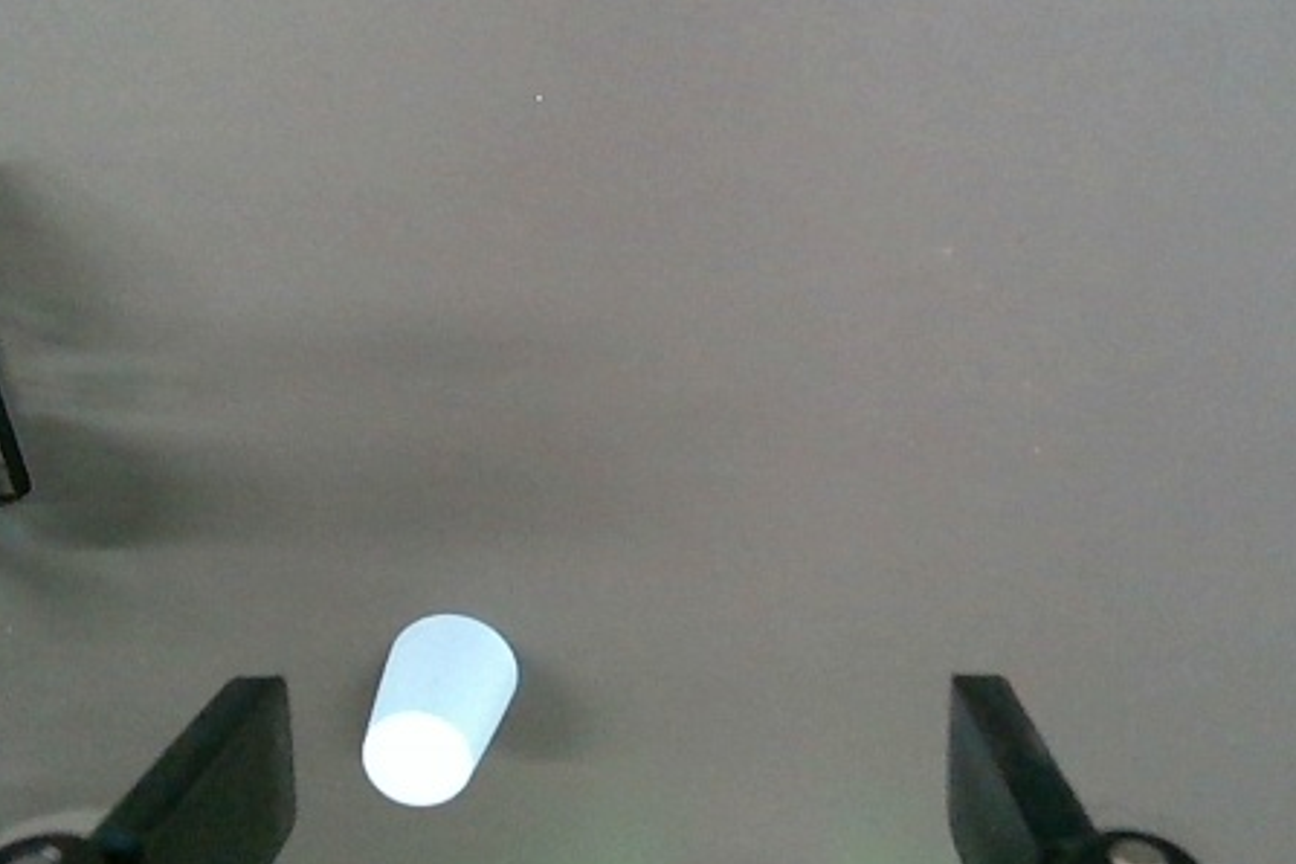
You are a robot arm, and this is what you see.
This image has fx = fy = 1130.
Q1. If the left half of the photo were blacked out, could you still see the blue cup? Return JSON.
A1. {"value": "no"}

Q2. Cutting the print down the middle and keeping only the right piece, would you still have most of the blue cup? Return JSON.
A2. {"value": "no"}

